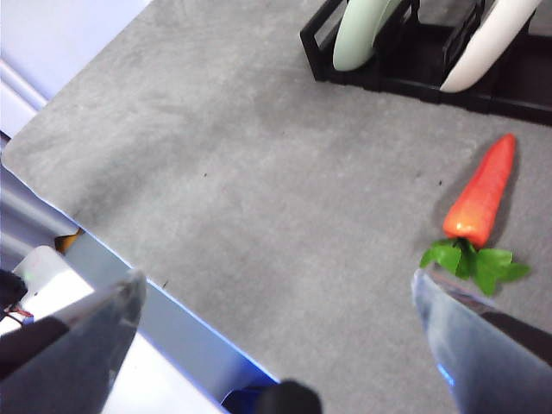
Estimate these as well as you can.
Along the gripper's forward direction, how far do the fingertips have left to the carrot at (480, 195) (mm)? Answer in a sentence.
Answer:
The remaining forward travel before the fingers are even with the carrot at (480, 195) is 217 mm.
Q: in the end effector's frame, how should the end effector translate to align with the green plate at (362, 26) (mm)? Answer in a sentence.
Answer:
The end effector points straight at the green plate at (362, 26) after shifting 84 mm right and 100 mm up.
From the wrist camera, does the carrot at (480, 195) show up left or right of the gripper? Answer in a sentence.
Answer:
Relative to the gripper, the carrot at (480, 195) is on the right.
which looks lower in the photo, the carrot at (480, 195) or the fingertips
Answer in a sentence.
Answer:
The fingertips are lower in the photo.
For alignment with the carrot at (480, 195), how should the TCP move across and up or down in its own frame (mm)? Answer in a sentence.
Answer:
The alignment correction needed for the carrot at (480, 195) in the tool frame is 180 mm right and 47 mm down.
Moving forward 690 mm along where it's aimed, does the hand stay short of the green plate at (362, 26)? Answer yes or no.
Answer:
no
